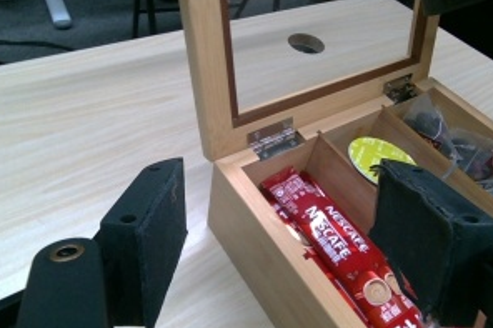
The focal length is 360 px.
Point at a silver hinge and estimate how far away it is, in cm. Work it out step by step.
Position in the image: (277, 139)
Opposite edges: (269, 127), (279, 152)
Apparent size = sqrt((279 - 269)^2 + (152 - 127)^2) = 27 px
Actual size ≈ 1.8 cm
Distance = focal length * actual size / apparent size = 360 * 1.8 / 27 = 24.0 cm
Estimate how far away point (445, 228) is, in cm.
7.2
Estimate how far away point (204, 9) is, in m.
0.18
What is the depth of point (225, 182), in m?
0.22
